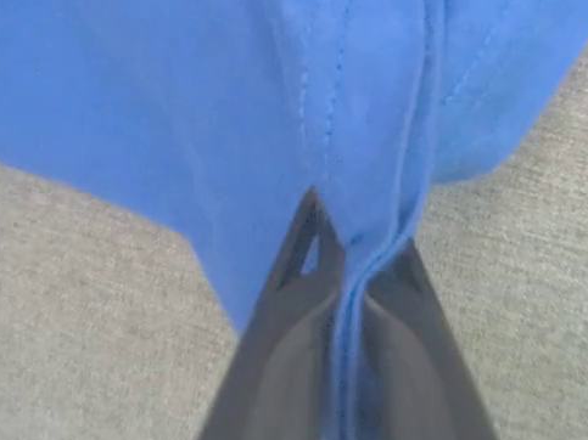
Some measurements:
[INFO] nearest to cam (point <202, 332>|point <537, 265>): Point <537, 265>
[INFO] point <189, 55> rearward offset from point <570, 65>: 1 inch
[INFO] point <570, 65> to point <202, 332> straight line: 4 inches
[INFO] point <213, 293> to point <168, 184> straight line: 1 inch
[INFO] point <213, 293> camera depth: 6 inches
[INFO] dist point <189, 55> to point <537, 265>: 4 inches
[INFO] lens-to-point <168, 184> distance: 6 inches
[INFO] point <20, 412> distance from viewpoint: 7 inches
